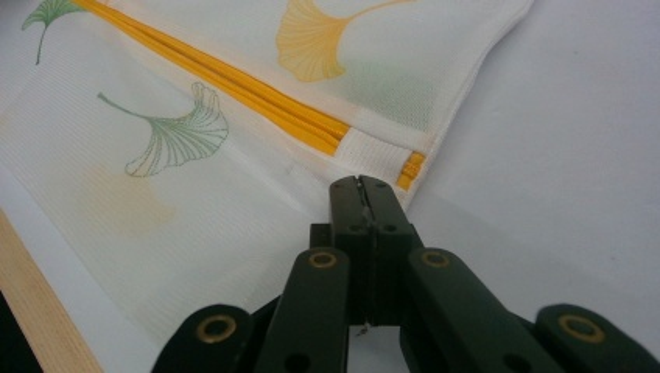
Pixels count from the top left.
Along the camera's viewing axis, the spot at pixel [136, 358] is 11.3 centimeters out.
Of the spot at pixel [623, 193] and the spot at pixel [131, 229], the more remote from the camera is the spot at pixel [131, 229].
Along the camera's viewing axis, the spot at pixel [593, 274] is 9.0 centimeters out.
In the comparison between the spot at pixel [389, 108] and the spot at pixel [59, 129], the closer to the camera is the spot at pixel [389, 108].
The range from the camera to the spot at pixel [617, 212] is 9.4 centimeters.
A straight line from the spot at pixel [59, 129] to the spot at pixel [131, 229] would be 8.0 centimeters long.
